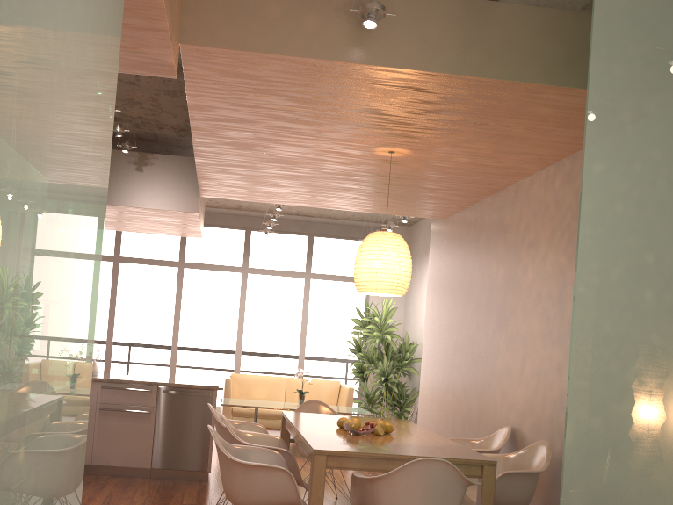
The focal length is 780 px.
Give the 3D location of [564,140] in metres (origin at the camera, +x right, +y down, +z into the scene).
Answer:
(1.45, -0.70, 5.11)

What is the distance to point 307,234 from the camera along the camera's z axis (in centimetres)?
1263

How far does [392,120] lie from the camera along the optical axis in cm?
491

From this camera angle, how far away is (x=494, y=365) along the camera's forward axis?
21.1ft

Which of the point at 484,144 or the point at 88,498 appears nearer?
the point at 484,144

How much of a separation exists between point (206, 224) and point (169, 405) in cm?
567

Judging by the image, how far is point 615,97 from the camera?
3006mm

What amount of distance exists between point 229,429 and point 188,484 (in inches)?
89.6

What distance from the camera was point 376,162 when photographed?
601 centimetres

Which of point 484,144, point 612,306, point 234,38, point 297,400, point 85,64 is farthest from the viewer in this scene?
point 297,400

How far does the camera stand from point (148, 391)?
23.0ft

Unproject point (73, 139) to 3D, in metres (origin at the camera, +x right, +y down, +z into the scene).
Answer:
(-0.49, -0.21, 1.45)

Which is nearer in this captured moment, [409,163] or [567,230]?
[567,230]

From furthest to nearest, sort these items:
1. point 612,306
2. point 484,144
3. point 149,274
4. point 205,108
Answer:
point 149,274
point 484,144
point 205,108
point 612,306

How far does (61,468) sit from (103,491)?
5.16m

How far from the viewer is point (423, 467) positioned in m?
3.85

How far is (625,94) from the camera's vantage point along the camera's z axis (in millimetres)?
3015

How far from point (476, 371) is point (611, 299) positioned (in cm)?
402

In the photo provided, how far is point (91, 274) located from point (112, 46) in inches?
21.3

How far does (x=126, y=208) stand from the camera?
26.4 feet

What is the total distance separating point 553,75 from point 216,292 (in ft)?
29.1

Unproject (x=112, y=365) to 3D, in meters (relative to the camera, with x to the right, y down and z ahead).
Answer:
(-3.53, 1.78, 11.94)

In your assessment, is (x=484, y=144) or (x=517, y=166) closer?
(x=484, y=144)
